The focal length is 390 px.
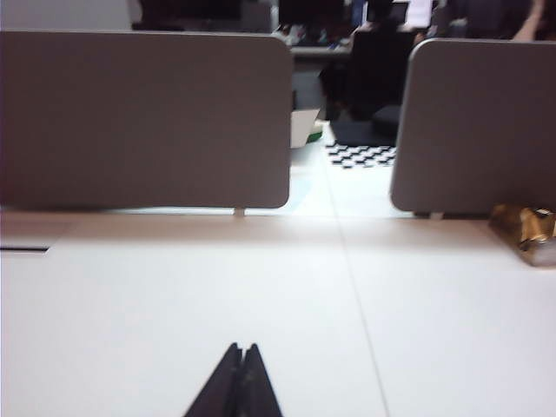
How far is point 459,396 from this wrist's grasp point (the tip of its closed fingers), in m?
0.447

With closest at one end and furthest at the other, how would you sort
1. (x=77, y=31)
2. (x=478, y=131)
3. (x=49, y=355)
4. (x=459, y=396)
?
(x=459, y=396)
(x=49, y=355)
(x=77, y=31)
(x=478, y=131)

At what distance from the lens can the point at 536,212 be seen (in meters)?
0.708

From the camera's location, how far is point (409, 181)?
76.6cm

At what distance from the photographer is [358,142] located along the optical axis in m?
1.233

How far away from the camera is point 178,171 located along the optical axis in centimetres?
74.3

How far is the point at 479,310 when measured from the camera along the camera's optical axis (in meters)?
0.576

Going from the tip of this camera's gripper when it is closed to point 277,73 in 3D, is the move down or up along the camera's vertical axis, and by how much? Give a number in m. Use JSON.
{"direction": "up", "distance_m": 0.258}

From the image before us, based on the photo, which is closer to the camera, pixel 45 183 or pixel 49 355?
pixel 49 355

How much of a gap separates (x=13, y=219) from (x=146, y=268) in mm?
342

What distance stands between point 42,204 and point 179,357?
0.498m

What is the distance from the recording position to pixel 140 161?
73.2 centimetres

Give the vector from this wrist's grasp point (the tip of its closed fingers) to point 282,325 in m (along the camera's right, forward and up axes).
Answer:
(0.009, 0.445, -0.124)

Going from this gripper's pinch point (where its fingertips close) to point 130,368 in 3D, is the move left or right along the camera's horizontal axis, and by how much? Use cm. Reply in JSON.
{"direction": "left", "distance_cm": 17.3}

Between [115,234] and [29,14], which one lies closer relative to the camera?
[115,234]

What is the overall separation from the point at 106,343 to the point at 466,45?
2.270 ft

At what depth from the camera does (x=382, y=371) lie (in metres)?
0.478

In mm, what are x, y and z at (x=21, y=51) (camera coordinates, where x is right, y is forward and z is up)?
(-422, 636, 251)

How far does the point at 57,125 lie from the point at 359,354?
2.050 ft

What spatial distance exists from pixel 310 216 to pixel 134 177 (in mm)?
353

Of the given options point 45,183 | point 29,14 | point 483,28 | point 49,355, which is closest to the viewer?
point 49,355

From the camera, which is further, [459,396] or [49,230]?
[49,230]

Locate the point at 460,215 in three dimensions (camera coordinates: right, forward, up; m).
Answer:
(0.373, 0.831, -0.018)

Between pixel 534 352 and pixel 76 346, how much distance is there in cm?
58.4

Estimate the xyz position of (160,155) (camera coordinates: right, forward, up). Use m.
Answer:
(-0.225, 0.726, 0.096)

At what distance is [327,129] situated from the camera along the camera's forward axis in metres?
1.370

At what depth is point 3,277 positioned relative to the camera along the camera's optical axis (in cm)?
61.9
